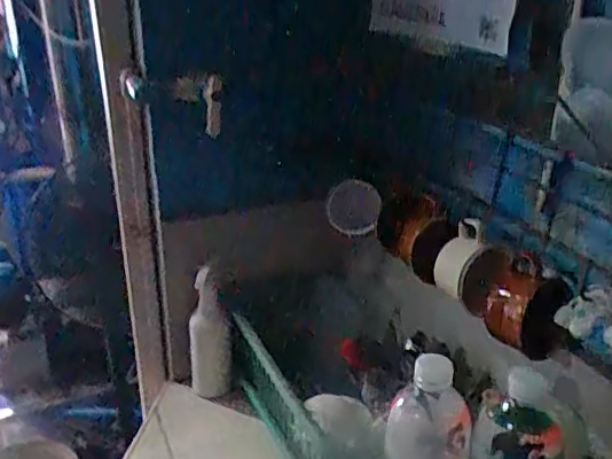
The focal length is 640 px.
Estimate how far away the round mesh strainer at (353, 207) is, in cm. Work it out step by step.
Edges: (353, 178), (353, 236)
True span ≈ 7.8 cm
Span in pixels = 236 - 178 = 58 px
Depth = focal length × true span / span in pixels = 640 × 7.8 / 58 = 86.1 cm
